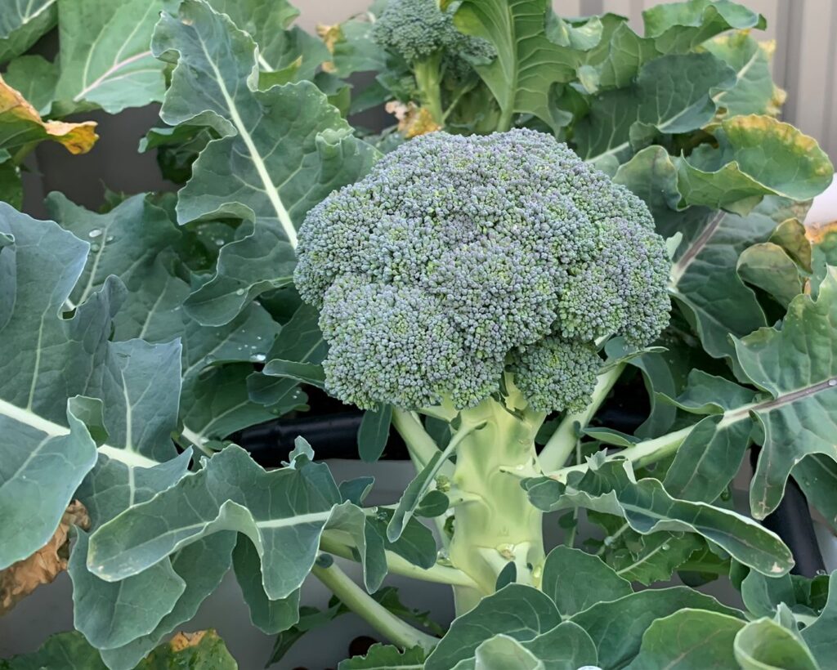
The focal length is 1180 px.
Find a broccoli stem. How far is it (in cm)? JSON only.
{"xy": [496, 498], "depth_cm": 55.4}
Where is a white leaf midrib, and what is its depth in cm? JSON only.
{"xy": [252, 151], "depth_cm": 60.1}
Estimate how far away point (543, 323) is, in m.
0.52
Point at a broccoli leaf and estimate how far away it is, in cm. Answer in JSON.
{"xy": [243, 514], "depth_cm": 46.4}
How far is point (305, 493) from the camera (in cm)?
51.5
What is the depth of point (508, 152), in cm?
55.2
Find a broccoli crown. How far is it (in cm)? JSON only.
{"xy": [478, 273], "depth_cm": 51.6}
